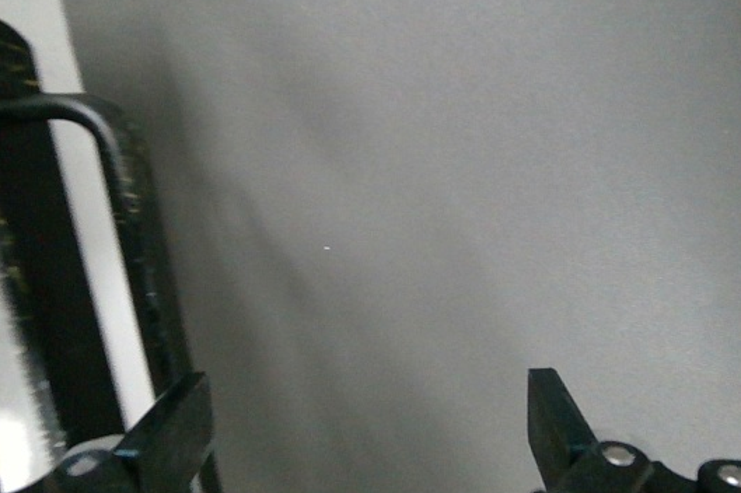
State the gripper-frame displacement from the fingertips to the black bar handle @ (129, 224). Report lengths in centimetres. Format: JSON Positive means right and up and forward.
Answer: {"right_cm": -6.5, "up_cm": 5.7, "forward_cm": -1.2}
